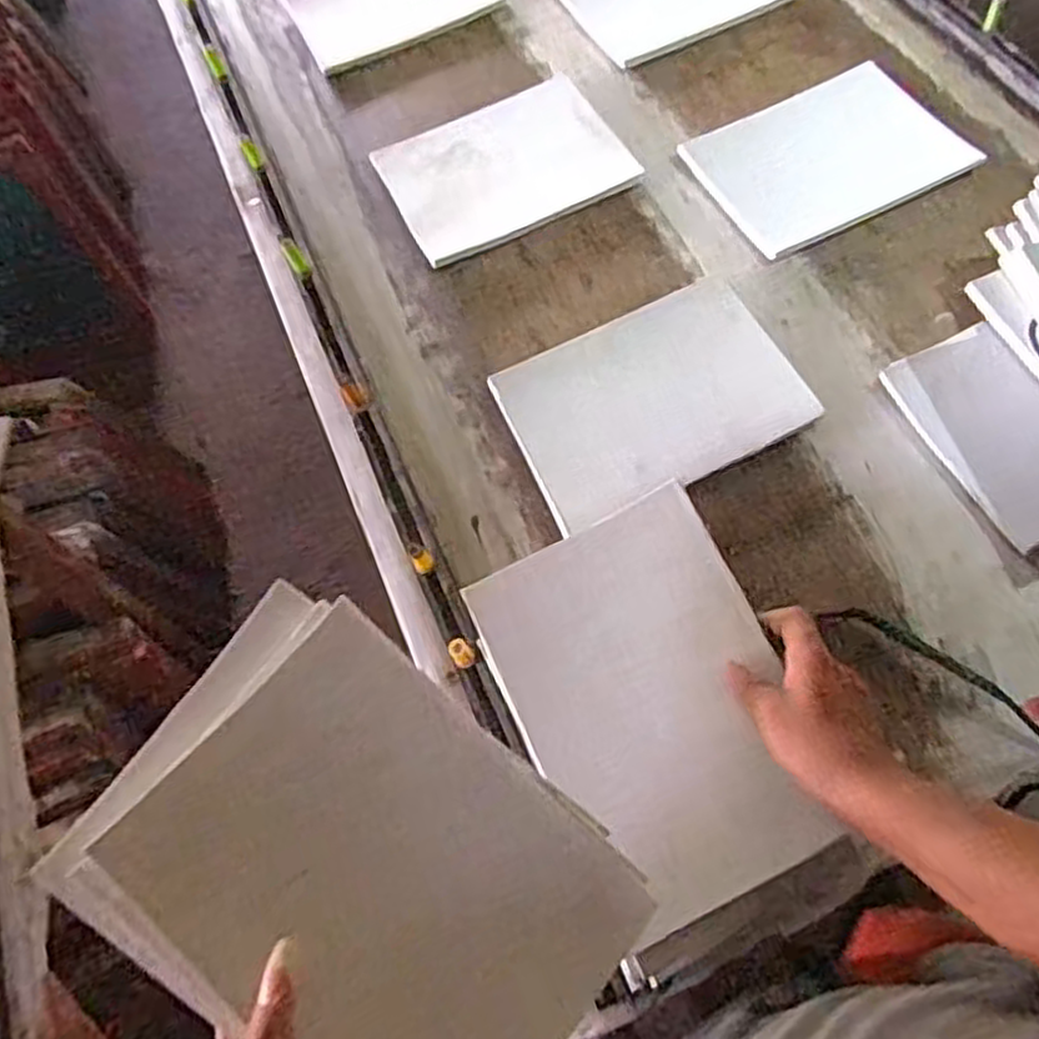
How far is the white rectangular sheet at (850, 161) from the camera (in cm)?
100.1
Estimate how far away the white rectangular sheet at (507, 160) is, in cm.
102.7
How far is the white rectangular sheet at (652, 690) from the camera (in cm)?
60.2
